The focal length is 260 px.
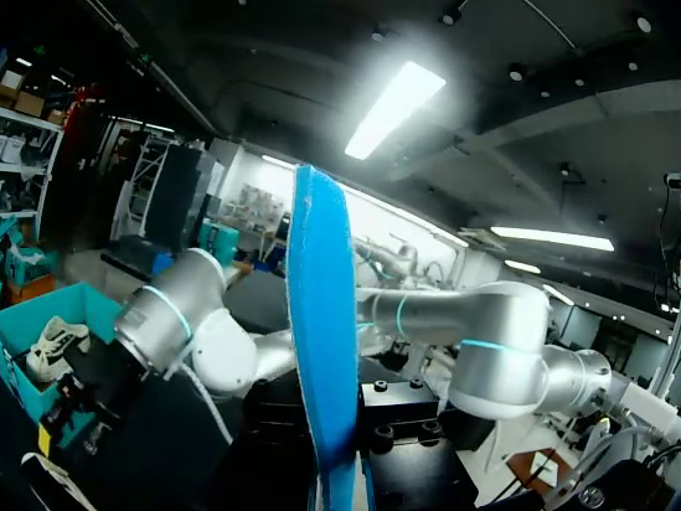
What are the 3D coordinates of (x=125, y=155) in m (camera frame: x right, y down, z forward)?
(-3.584, -1.723, 3.054)

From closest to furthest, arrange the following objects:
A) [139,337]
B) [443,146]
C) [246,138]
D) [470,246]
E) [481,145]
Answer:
[139,337] < [481,145] < [443,146] < [246,138] < [470,246]

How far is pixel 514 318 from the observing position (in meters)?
0.27

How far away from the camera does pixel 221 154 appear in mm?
4546

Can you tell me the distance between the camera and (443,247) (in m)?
4.98

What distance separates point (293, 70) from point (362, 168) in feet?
7.46

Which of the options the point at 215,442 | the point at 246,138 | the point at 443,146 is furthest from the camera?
the point at 246,138

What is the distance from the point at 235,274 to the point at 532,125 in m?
2.65

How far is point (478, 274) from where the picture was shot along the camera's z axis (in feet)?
16.08

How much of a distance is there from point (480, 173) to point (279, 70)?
3.01 metres

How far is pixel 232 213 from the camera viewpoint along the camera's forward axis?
4.62 meters

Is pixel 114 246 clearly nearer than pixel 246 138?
Yes

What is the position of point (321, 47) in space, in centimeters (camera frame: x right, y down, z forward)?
(-18.3, -213.4, 205.9)

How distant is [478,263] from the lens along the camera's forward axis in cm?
489.8

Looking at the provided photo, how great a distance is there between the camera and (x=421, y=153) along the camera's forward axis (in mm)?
3188

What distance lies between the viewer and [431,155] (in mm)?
2930

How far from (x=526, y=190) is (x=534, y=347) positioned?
3635mm

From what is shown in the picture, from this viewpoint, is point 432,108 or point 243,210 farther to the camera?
point 243,210

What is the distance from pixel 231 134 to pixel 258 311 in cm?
423.4

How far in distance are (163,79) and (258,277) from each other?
3.12 metres

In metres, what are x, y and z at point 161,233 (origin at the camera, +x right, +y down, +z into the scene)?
(-1.274, -0.167, 1.558)

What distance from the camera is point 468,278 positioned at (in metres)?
4.90
